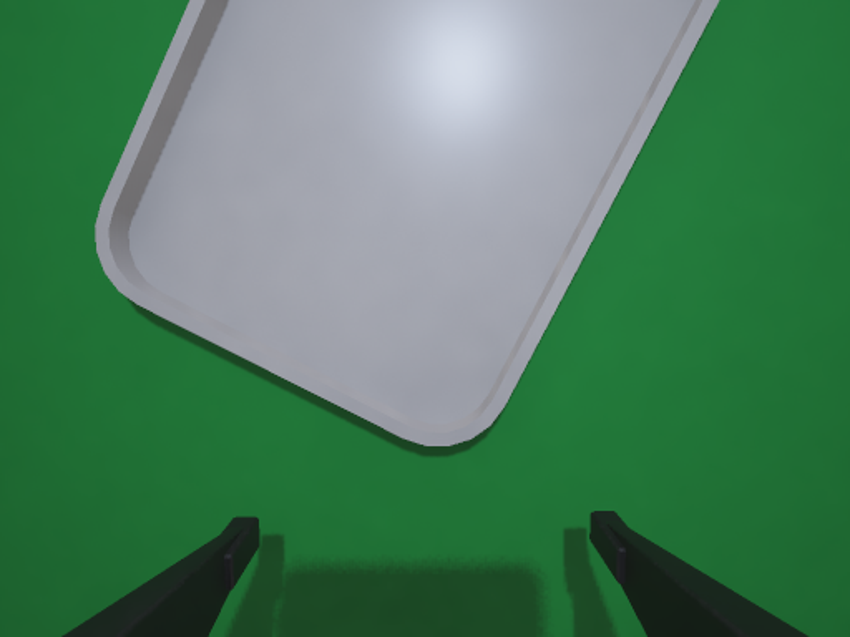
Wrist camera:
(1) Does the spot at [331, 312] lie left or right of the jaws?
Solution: Pretty sure it's left.
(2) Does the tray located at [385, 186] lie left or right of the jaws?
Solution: Pretty sure it's left.
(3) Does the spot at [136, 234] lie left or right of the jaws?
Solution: Pretty sure it's left.
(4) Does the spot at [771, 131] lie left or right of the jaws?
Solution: Pretty sure it's right.
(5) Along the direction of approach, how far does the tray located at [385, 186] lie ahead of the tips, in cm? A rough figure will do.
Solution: About 3 centimetres, forward only.
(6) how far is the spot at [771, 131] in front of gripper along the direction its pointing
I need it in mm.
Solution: Around 26 millimetres forward.
